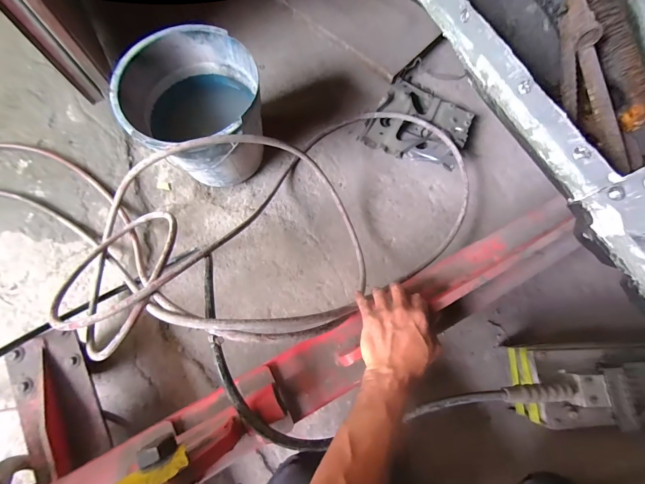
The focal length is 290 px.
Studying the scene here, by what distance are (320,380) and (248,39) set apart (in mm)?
935

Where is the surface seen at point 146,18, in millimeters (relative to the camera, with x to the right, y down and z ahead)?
(-538, -684, 889)

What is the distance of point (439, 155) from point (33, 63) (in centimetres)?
116.7

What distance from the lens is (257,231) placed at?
0.712m

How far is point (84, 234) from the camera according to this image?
0.696 m

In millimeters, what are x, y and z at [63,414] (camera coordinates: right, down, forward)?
(-435, 289, 488)

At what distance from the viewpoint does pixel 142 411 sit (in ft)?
1.937

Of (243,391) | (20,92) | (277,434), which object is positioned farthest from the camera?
(20,92)

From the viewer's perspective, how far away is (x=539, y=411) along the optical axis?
0.536 meters

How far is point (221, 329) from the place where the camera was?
1.217 ft

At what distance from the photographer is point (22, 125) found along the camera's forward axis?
0.796m

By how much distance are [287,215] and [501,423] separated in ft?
2.102

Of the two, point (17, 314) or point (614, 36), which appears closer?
point (614, 36)

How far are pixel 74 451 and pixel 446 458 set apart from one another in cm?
66.8

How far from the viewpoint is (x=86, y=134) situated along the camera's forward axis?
79.2cm

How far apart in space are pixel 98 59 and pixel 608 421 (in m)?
1.283

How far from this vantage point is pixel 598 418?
0.495 metres

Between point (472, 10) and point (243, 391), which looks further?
point (243, 391)

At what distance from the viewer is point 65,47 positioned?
0.625 metres

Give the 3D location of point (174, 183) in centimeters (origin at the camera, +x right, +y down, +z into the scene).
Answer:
(-37.6, -14.9, 74.1)

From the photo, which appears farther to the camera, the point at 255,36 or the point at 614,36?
the point at 255,36

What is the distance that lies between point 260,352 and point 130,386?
27.3 centimetres

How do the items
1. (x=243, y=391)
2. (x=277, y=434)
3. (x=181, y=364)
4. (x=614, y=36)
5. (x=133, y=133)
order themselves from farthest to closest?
1. (x=181, y=364)
2. (x=133, y=133)
3. (x=243, y=391)
4. (x=277, y=434)
5. (x=614, y=36)
